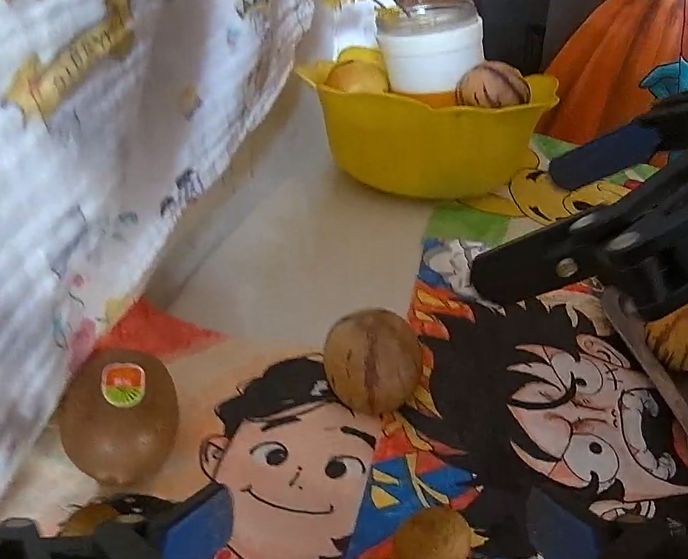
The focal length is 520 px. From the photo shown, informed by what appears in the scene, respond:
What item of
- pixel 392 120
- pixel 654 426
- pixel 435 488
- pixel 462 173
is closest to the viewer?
pixel 435 488

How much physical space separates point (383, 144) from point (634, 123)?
202 millimetres

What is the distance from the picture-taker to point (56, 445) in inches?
8.19

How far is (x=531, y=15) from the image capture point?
645mm

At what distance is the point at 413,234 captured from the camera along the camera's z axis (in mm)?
374

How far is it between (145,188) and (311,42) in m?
0.258

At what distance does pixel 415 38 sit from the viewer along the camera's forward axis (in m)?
0.345

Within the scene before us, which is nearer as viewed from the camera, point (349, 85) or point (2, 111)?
point (2, 111)

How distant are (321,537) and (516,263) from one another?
130 mm

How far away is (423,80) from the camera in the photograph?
0.364 meters

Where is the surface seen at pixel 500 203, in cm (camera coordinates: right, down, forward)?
(13.1, -6.8, 42.4)

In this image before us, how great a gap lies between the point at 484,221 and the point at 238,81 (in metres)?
0.216

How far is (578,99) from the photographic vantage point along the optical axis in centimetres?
69.5

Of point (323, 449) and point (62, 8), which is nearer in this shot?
point (62, 8)

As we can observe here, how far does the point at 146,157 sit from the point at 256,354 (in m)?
0.120

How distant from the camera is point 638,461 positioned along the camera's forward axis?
21.1 cm

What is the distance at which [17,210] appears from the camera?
13.9 cm

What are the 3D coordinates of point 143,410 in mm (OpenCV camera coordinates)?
(-82, 50, 193)

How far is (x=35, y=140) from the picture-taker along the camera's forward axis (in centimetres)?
14.0

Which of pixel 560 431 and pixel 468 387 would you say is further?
pixel 468 387

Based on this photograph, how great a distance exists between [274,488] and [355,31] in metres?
0.469

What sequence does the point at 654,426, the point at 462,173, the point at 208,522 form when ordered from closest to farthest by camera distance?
the point at 208,522, the point at 654,426, the point at 462,173

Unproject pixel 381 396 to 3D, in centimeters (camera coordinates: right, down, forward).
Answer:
(1.7, 5.2, 22.7)
